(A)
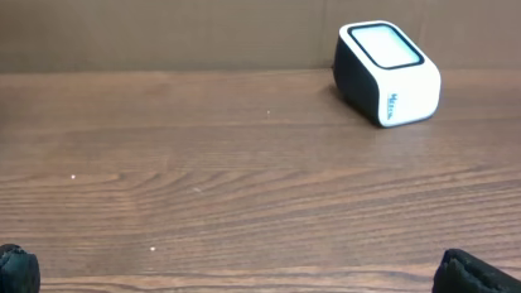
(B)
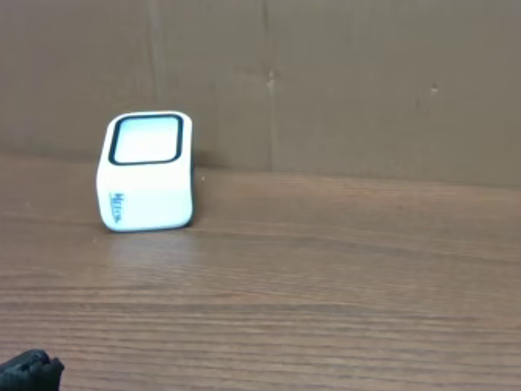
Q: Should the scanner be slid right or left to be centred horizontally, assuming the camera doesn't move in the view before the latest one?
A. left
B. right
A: A
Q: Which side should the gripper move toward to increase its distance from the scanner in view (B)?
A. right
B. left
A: A
